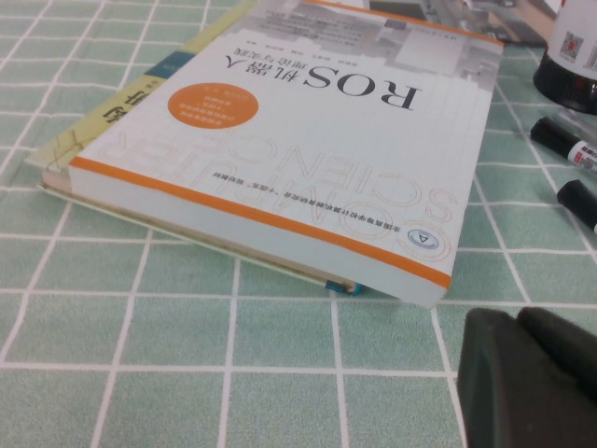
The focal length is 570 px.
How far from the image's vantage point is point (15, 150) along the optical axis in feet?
1.179

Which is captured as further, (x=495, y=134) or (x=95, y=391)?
(x=495, y=134)

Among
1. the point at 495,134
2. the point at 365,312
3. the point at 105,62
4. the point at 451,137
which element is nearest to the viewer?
the point at 365,312

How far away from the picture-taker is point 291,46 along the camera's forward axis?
40.7cm

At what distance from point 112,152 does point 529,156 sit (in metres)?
0.251

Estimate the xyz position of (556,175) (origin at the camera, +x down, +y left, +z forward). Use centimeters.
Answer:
(-3.2, -15.5, 34.6)

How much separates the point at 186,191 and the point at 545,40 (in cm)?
37.6

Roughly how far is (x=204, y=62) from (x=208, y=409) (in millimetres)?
243

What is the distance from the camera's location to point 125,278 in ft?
0.912

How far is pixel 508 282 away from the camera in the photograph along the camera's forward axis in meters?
0.276

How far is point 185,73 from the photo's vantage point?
1.207 ft

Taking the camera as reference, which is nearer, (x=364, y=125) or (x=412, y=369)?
(x=412, y=369)

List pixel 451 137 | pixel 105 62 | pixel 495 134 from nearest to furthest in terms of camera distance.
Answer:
pixel 451 137, pixel 495 134, pixel 105 62

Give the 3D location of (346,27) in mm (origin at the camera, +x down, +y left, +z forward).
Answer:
(-154, -35, 434)

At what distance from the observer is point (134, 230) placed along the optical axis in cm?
30.4

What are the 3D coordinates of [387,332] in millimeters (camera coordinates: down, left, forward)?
(46, -39, 252)

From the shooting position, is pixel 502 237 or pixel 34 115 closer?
pixel 502 237

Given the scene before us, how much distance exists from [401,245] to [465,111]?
0.137m

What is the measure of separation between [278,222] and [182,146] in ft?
0.267

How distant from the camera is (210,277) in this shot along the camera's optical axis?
0.278 metres

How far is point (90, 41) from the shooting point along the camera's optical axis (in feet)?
1.561

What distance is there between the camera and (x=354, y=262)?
0.798 ft

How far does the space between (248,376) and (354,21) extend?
0.310 metres
